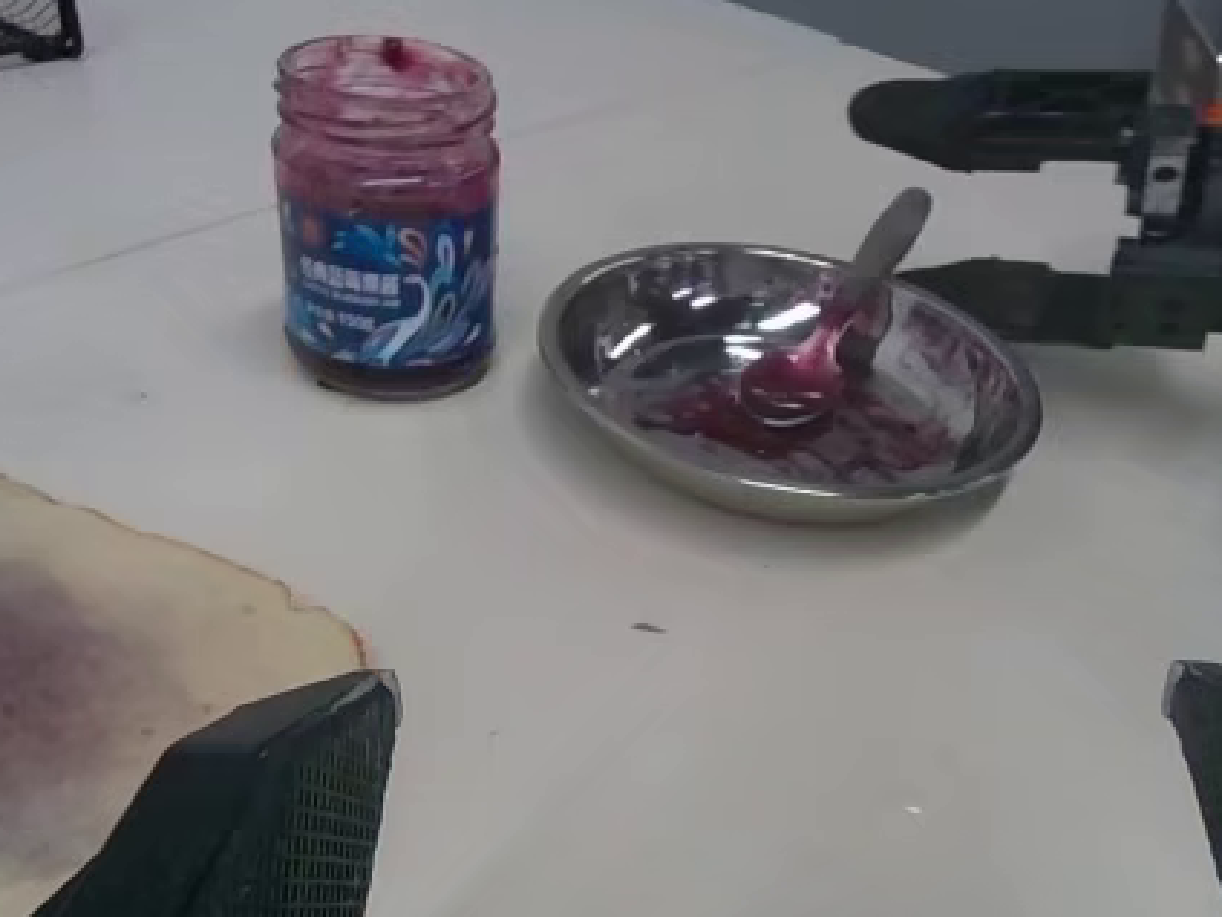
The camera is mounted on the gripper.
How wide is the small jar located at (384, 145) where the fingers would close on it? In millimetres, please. 54 millimetres
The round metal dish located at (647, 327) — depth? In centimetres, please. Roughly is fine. 34 centimetres
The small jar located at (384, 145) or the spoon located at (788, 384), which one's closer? the small jar
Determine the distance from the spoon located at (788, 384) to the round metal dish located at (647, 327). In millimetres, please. 46 millimetres
